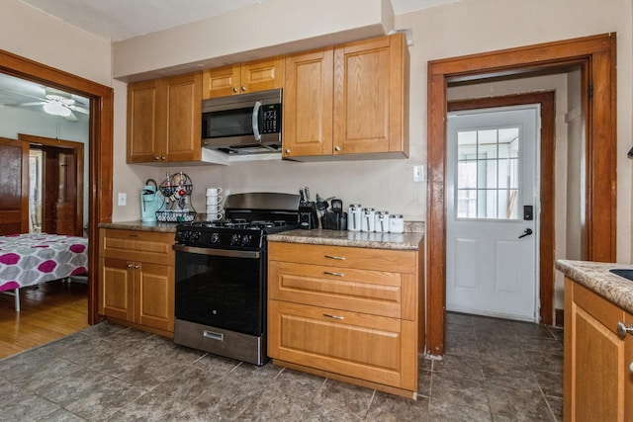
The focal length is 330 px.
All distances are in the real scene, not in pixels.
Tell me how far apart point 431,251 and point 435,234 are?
12 centimetres

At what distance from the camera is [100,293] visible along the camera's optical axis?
2.78 meters

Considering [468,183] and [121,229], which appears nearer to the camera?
[121,229]

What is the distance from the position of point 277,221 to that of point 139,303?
1237 mm

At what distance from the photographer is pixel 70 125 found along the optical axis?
5453mm

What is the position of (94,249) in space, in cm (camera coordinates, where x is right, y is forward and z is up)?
(-191, 283, -33)

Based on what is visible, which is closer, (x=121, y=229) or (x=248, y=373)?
(x=248, y=373)

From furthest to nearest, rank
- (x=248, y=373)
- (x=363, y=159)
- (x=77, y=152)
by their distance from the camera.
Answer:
(x=77, y=152) → (x=363, y=159) → (x=248, y=373)

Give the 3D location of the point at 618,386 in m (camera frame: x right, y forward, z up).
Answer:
(0.80, 0.87, -0.47)

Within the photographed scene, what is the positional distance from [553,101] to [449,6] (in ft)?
4.27

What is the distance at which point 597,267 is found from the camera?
44.3 inches

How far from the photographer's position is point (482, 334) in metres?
2.63

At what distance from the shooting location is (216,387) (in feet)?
6.10

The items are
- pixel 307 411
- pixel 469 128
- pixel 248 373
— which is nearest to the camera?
pixel 307 411

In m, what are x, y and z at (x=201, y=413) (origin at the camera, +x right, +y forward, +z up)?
(-0.57, 1.63, -1.01)

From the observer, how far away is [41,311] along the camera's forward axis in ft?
10.1

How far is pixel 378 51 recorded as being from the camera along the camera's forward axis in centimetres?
208

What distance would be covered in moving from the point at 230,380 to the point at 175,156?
5.90 ft

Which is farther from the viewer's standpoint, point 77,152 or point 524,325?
point 77,152

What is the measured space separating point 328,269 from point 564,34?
78.8 inches

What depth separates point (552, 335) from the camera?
2.61 meters

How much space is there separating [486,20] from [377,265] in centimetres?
175

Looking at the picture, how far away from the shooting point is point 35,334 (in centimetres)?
256
